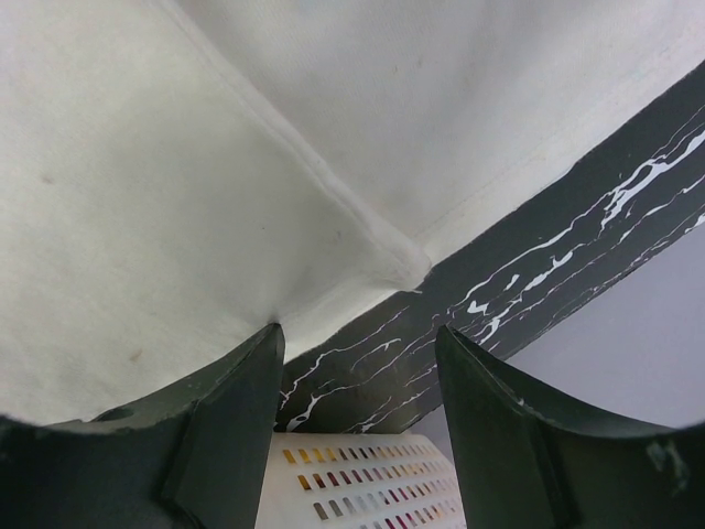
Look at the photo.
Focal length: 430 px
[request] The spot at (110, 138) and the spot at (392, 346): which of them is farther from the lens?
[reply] The spot at (392, 346)
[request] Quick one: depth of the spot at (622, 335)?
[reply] 0.304 metres
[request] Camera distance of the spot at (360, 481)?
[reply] 0.218 metres
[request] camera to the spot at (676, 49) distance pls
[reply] 0.131 metres
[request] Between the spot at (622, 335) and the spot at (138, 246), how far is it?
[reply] 0.319 metres
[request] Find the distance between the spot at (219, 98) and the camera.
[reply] 0.087 metres
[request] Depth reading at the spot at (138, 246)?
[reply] 0.105 metres
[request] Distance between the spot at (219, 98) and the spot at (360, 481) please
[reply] 0.196 metres
